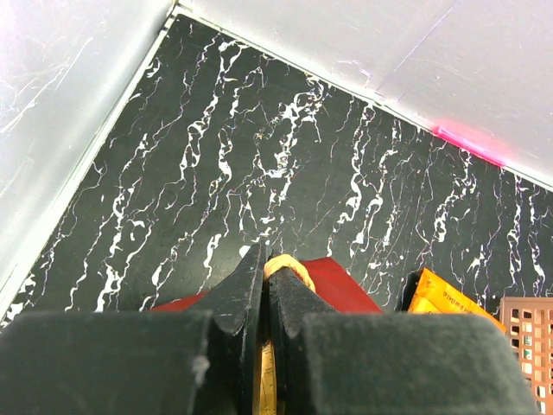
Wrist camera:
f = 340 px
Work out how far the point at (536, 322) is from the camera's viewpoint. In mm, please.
517 millimeters
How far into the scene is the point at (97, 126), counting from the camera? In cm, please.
49.4 centimeters
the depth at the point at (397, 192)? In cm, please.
58.9 centimeters
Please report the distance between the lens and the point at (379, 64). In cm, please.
56.6 centimeters
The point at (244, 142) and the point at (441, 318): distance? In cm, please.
52.7 centimeters
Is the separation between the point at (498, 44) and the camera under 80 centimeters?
Yes
